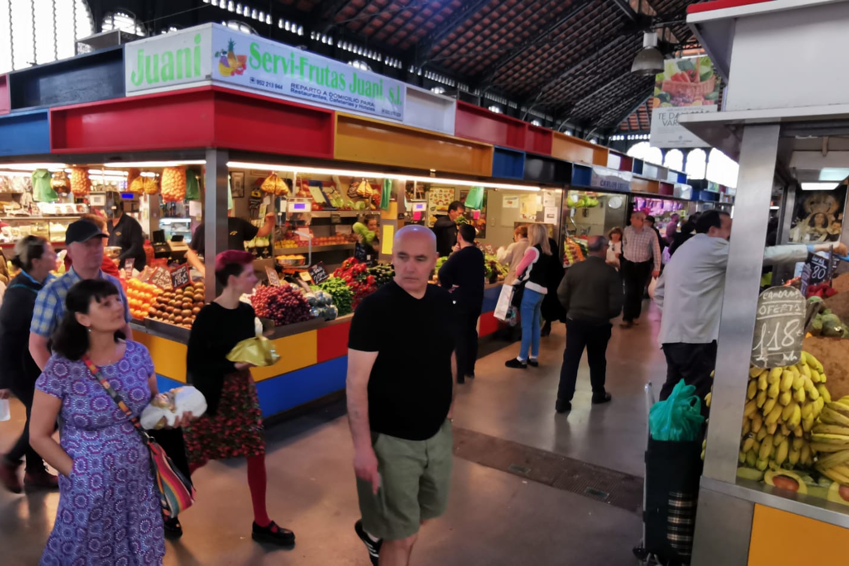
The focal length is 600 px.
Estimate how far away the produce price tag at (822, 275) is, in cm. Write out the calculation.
Opposite edges: (825, 251), (809, 295)
Physical span ≈ 31.5 cm
Span in the image = √((825 − 809)² + (295 − 251)²) = 47 px
Distance = focal length × physical span ÷ span in the image = 600 × 31.5 ÷ 47 = 402.1 cm
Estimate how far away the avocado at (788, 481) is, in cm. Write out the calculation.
Opposite edges: (764, 475), (807, 486)
Physical span ≈ 18.3 cm
Span in the image = √((807 − 764)² + (486 − 475)²) = 44 px
Distance = focal length × physical span ÷ span in the image = 600 × 18.3 ÷ 44 = 249.5 cm
